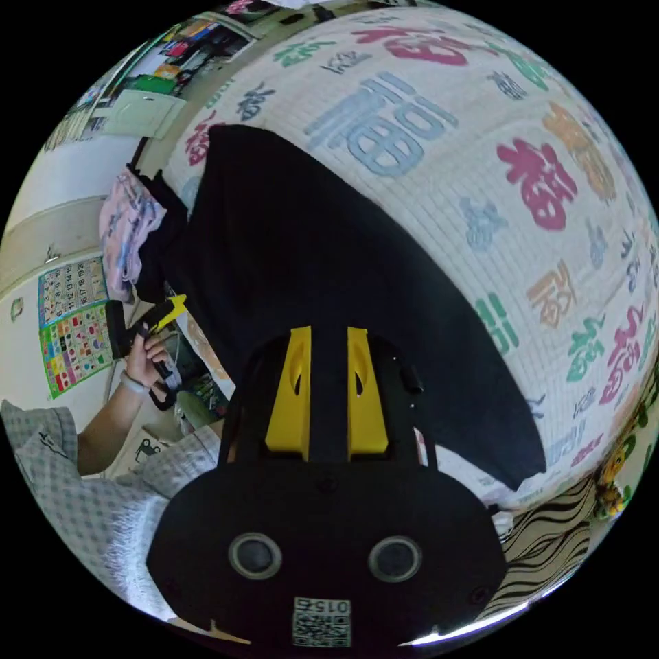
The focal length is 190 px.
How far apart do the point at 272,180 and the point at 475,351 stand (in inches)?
14.50

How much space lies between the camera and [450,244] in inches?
7.44

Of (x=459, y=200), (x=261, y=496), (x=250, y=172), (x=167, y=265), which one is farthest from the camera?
(x=167, y=265)

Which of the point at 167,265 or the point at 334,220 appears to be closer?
the point at 334,220

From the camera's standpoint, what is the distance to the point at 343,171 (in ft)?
0.648

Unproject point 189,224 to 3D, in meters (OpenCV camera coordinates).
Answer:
(-0.304, -0.235, 0.305)

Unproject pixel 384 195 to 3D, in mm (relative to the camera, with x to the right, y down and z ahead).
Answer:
(64, -170, 195)

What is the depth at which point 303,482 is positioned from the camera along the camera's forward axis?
0.148 feet

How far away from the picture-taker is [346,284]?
23.5cm

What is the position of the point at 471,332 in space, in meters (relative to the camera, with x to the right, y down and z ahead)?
(0.176, -0.004, 0.207)

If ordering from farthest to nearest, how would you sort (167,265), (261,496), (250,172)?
(167,265) → (250,172) → (261,496)

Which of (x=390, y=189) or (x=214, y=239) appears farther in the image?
(x=214, y=239)

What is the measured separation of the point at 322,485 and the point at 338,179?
0.939ft

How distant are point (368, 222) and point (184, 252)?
380 millimetres

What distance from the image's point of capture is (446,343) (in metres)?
0.220

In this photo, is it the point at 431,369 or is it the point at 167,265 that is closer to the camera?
the point at 431,369

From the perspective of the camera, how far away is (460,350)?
0.708 feet

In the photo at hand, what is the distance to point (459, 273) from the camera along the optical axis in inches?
7.77

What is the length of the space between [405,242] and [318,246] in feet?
0.353

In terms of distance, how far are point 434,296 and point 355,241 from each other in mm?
116

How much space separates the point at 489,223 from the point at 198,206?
0.490 meters

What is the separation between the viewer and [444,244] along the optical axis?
192 millimetres

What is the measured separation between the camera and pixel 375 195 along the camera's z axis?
198mm
